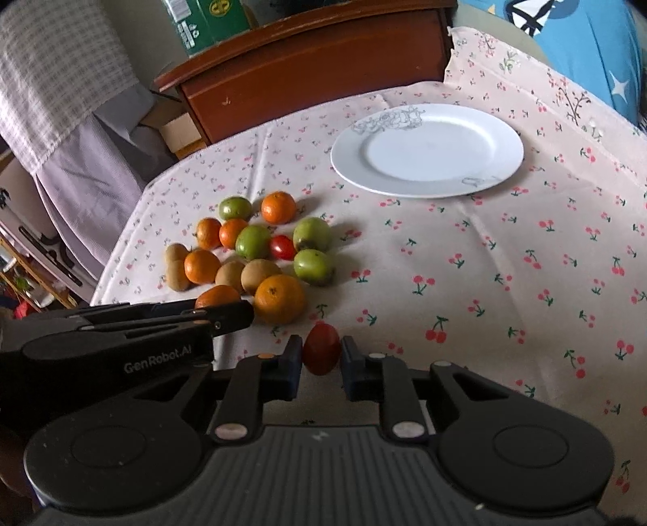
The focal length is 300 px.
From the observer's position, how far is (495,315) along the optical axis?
0.511 ft

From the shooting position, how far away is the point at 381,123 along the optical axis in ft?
1.089

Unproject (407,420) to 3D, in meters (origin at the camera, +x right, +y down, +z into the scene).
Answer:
(0.020, 0.034, 0.060)

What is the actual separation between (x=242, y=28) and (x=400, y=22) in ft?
0.768

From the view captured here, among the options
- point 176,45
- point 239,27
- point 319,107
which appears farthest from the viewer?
point 176,45

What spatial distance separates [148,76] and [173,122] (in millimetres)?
356

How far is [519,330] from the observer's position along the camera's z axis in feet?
0.472

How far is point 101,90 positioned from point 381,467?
76.1 cm

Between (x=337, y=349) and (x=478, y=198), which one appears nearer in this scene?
(x=337, y=349)

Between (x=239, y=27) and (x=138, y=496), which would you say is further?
(x=239, y=27)

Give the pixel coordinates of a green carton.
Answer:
(206,24)

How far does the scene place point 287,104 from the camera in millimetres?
435

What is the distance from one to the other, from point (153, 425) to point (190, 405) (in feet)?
0.044

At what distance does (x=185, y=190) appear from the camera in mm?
407

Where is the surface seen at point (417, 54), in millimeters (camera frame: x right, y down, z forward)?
(153, -343, 366)

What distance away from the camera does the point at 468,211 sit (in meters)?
0.215

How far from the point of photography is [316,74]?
39.6 centimetres

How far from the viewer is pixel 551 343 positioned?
0.131 metres

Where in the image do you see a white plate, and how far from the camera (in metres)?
[428, 149], 0.280 metres
